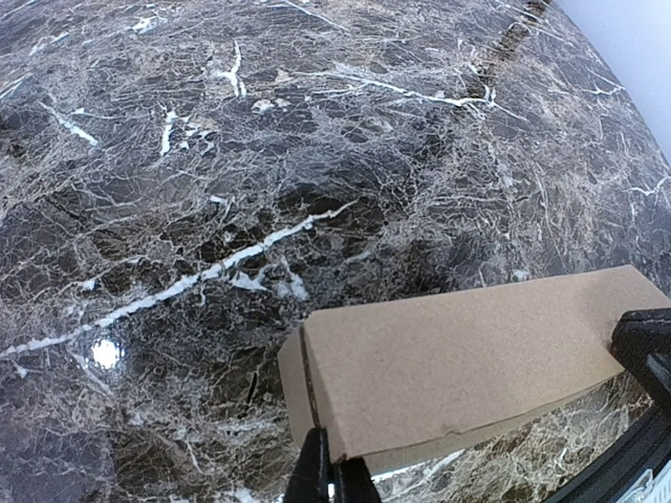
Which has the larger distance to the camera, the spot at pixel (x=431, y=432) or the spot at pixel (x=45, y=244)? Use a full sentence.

Seen from the camera, of the spot at pixel (x=431, y=432) and the spot at pixel (x=45, y=244) the further one is the spot at pixel (x=45, y=244).

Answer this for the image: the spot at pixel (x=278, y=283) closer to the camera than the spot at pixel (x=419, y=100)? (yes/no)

Yes

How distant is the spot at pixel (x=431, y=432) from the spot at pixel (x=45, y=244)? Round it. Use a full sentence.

The vector from the spot at pixel (x=45, y=244) to the spot at pixel (x=431, y=432) has a length of 0.23 m.

